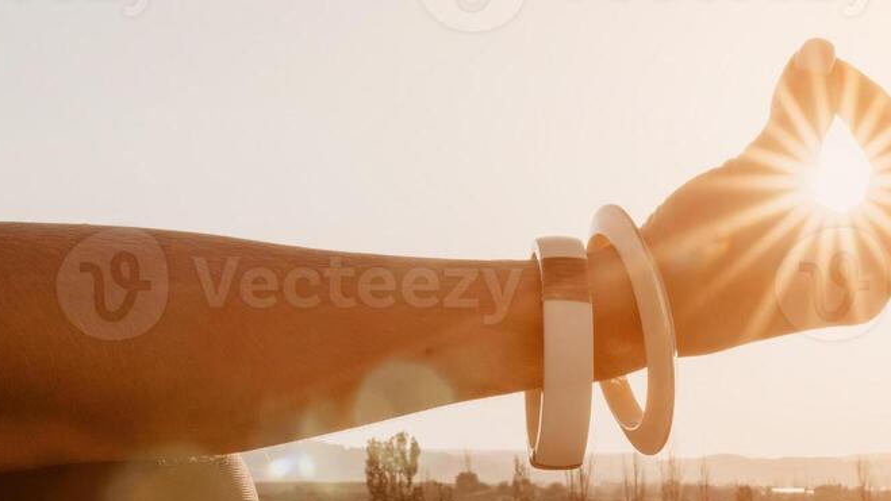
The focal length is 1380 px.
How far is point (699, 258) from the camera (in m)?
0.442
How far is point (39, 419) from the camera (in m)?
0.402
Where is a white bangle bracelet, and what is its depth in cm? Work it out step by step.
Location: (651, 330)
Edge pixels: (625, 209), (656, 454)
Apparent size = √((656 − 625)² + (454 − 209)²) = 247 px
Actual size ≈ 7.8 cm
Distance from the camera = focal length × actual size ÷ apparent size = 1380 × 7.8 ÷ 247 = 43.6 cm
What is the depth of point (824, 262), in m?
0.447
